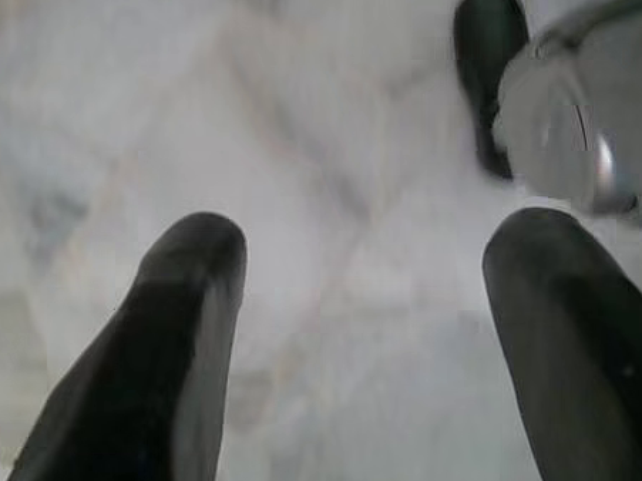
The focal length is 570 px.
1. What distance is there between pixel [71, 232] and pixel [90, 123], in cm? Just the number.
13.6
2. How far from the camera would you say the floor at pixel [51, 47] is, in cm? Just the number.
60.9
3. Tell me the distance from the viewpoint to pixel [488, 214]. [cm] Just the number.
60.4
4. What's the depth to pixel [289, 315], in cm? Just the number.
67.0
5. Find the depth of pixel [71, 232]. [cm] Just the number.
67.5
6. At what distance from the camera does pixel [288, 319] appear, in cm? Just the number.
67.2
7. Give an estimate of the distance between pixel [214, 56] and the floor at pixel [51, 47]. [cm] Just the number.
18.4
